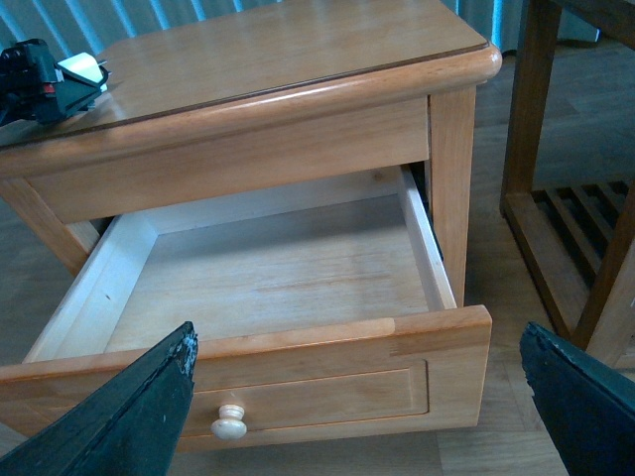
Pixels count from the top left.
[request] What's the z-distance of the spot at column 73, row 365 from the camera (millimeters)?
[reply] 262 mm
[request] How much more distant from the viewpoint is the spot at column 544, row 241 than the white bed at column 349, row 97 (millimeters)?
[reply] can't see any white bed
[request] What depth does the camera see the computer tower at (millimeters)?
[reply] not in this picture
